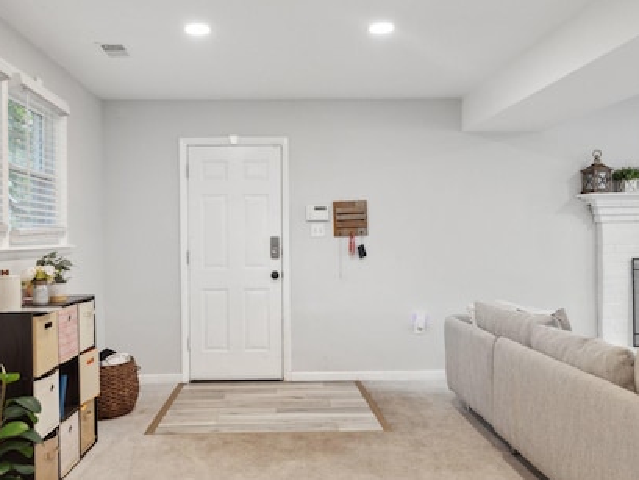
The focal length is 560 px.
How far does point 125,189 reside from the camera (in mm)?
4796

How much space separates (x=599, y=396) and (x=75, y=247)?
3.40 metres

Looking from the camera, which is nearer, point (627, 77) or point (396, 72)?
point (627, 77)

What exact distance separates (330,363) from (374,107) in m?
2.27

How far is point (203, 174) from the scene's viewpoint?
191 inches

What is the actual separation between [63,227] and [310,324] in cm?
221

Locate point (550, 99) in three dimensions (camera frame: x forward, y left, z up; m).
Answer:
(3.88, -1.53, 0.93)

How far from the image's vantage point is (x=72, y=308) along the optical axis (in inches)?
120

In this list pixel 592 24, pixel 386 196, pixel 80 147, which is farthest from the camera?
pixel 386 196

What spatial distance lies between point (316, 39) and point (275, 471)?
2.52 meters

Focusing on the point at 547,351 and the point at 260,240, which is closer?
the point at 547,351

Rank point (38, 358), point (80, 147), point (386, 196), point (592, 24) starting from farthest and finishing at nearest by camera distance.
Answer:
point (386, 196)
point (80, 147)
point (592, 24)
point (38, 358)

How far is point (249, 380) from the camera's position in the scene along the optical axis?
16.0 ft

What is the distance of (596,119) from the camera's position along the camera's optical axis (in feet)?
17.0

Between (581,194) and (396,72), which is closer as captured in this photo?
(396,72)

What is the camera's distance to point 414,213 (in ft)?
16.5

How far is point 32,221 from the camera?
334 cm

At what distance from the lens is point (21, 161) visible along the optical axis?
3.23 m

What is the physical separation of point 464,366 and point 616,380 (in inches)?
62.4

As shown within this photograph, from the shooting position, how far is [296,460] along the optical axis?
3.14m

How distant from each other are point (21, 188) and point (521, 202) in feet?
13.1

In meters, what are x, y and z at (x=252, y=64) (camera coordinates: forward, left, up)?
(3.93, 0.47, 1.22)

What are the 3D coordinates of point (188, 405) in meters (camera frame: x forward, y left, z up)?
(4.15, 0.99, -1.24)
